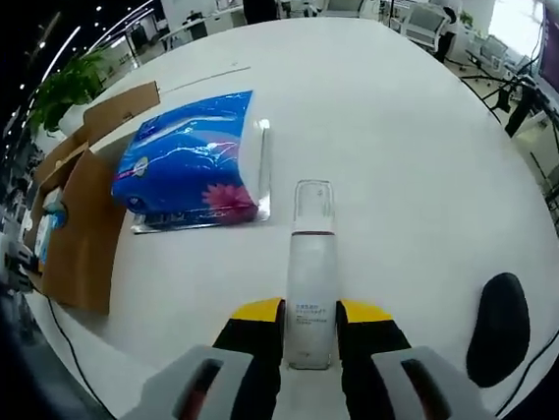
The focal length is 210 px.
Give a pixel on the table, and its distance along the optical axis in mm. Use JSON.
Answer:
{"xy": [397, 154], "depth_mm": 173}

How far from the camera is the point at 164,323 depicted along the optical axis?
0.14m

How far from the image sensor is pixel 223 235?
0.16 m

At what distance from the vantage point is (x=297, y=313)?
3.92 inches

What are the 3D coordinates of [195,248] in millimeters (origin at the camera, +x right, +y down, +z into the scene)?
(-70, 32, 162)

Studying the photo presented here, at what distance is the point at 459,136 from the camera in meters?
0.17

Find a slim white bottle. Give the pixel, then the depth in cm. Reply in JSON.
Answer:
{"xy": [309, 282], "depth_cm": 10.7}

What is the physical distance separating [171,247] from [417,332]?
0.681 ft

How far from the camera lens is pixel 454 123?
185 mm

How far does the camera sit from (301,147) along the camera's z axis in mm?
195

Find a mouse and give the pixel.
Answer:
(496, 315)

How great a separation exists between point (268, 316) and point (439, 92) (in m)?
0.38

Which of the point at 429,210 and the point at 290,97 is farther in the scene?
the point at 290,97

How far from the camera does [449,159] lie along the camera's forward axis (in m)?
0.16

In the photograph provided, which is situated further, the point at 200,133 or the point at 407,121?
the point at 407,121

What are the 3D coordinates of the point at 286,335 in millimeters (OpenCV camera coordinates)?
(2, 66, 95)

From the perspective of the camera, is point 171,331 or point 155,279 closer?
point 171,331

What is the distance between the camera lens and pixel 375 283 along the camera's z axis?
0.412 feet

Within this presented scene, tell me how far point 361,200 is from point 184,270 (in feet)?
0.51

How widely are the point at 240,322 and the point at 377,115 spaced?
24.0cm
